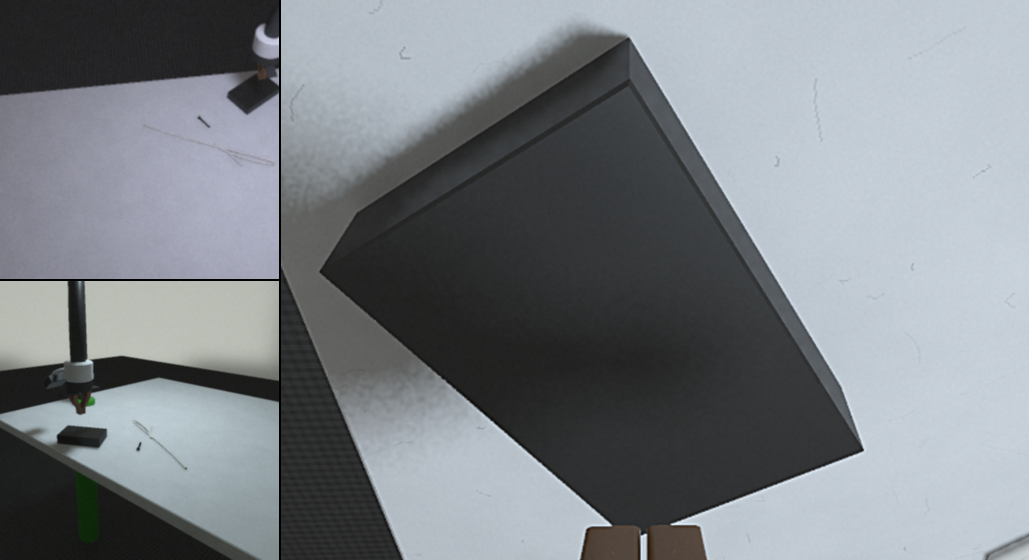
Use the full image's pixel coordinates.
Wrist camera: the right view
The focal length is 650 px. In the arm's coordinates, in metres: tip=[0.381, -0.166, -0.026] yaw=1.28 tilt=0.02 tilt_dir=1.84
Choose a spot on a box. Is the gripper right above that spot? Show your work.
Box: pixel (602, 303)
Going straight down, the gripper lands at: (638, 353)
Offset right in the picture ≈ -0.008 m
Offset up in the picture ≈ 0.015 m
Picture right, in the arm's axes = (cos(yaw), sin(yaw)) = (cos(1.28), sin(1.28)) = (0.287, 0.958)
Picture up, in the arm's axes = (-sin(yaw), cos(yaw)) = (-0.958, 0.287)
Move = offset right · picture right + offset up · picture up = -0.008 · (0.287, 0.958) + 0.015 · (-0.958, 0.287) = (-0.017, -0.003) m
Goal = tip + move = (0.381, -0.166) + (-0.017, -0.003) = (0.364, -0.169) m
Distance to move = √((-0.017)² + (-0.003)²) = 0.017 m
Lined up (within 0.02 m)? 0.017 < 0.02, so yes
